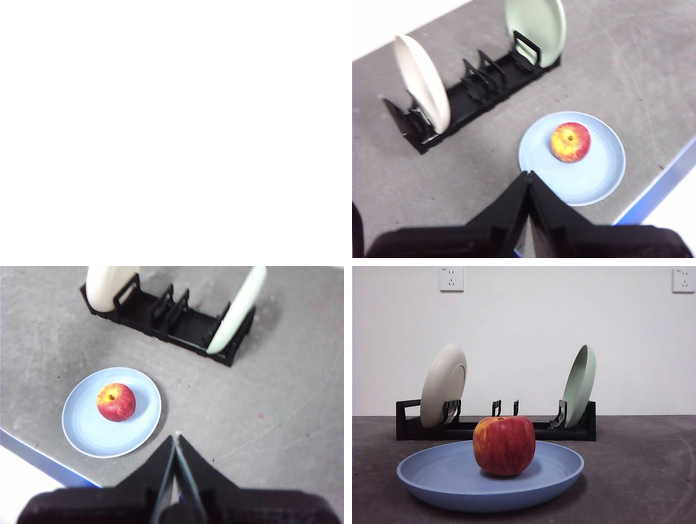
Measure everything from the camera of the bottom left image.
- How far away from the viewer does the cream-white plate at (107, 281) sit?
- About 19.8 in
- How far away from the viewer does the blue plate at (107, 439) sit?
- About 18.7 in
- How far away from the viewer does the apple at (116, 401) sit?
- About 17.3 in
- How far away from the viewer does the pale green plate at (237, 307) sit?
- About 15.2 in
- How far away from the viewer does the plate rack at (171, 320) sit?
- About 22.1 in
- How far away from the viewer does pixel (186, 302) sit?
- About 23.0 in
